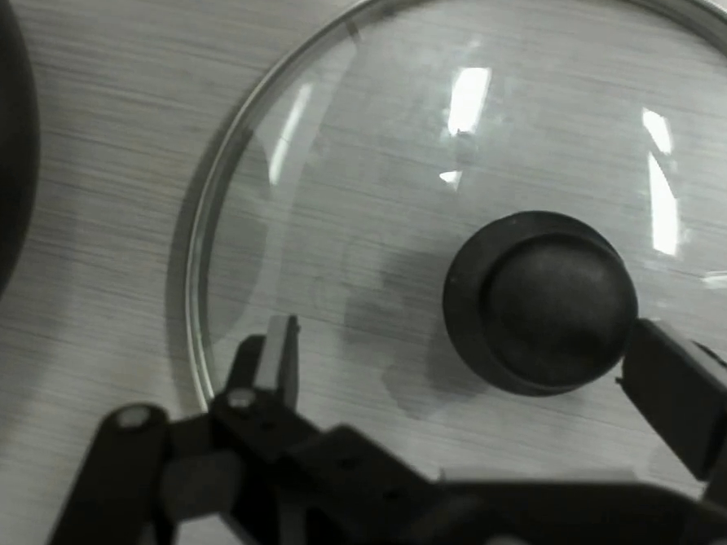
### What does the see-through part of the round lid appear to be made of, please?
Clear glass

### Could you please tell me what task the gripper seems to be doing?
It seems to be reaching for the knob of a pot lid.

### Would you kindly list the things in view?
A lid with a black knob, gripper jaws, a streaked grey surface, part of a dark rounded object

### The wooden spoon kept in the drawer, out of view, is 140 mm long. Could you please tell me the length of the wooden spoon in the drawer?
140 mm

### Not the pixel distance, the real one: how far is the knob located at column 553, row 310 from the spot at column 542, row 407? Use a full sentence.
The direct distance between the knob located at column 553, row 310 and the spot at column 542, row 407 works out to 7.0 cm.

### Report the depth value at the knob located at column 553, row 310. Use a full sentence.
The knob located at column 553, row 310 lies at roughly 17.9 cm from the camera.

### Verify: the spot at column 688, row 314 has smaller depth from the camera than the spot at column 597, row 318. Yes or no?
No

